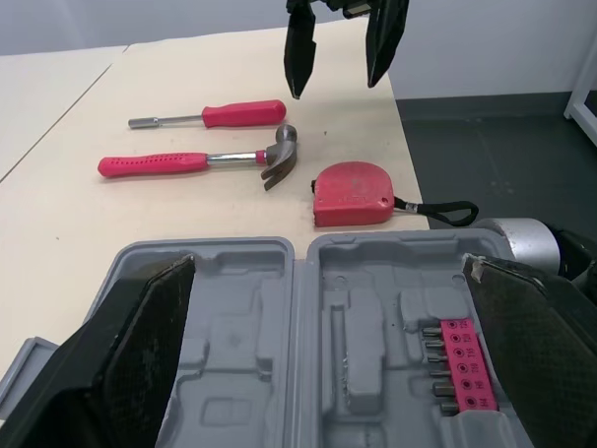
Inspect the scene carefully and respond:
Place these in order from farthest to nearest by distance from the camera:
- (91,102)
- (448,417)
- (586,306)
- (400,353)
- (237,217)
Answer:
1. (91,102)
2. (237,217)
3. (400,353)
4. (448,417)
5. (586,306)

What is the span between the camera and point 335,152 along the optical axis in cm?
34.8

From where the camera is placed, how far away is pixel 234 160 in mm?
345

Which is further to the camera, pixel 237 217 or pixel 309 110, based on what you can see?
pixel 309 110

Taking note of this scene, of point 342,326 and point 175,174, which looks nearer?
point 342,326

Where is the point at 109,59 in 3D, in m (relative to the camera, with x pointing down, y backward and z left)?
(-0.260, -0.608, 0.297)

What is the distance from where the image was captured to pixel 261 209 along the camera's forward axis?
305 millimetres

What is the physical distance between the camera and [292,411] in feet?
0.592

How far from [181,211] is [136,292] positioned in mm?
252

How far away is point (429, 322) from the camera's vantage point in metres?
0.203

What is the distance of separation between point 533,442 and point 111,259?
278 mm

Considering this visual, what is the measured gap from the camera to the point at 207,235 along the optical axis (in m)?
0.290

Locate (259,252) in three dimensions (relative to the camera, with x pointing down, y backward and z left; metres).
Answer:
(0.019, -0.250, 0.025)

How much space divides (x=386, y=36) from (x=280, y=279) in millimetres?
169

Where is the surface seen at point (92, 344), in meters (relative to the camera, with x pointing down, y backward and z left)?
(0.019, -0.060, 0.032)

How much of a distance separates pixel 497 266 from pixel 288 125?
0.291 metres

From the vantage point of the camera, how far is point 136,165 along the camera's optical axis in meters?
0.350

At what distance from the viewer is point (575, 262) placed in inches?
11.15

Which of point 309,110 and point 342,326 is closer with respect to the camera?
point 342,326

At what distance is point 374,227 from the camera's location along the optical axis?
0.279 metres

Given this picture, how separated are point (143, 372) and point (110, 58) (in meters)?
0.669

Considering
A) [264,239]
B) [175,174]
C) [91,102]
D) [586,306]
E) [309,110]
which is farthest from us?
[91,102]

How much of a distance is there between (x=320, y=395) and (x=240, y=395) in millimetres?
41
